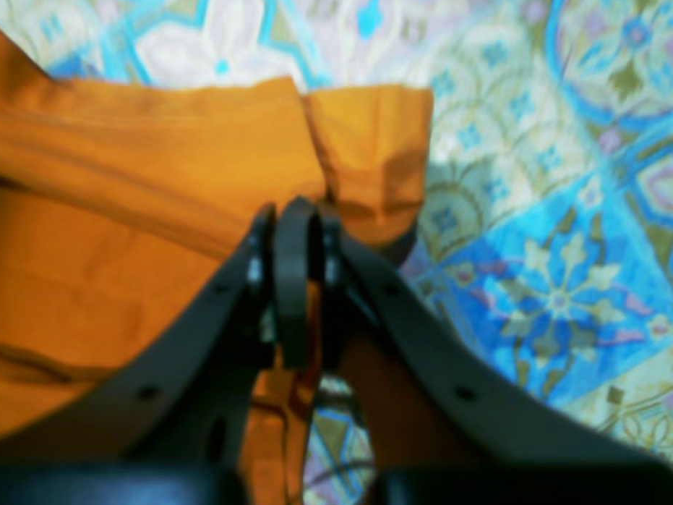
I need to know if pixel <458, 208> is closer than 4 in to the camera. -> Nope.
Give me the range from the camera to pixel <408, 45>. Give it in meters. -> I'd say 0.193 m.
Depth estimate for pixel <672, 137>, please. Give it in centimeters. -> Looks like 20.2 cm.
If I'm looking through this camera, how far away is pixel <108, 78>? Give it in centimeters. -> I'd estimate 18.2 cm.
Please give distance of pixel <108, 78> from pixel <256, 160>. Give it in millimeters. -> Estimated: 94 mm.
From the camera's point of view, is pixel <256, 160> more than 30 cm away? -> Nope.
